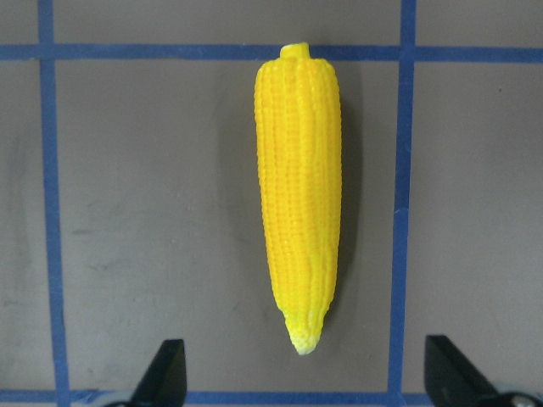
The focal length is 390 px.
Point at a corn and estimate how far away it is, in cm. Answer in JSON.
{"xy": [297, 91], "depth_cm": 21.2}
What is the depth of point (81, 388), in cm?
27.8
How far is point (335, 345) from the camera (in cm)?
27.5
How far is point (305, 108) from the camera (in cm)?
21.2
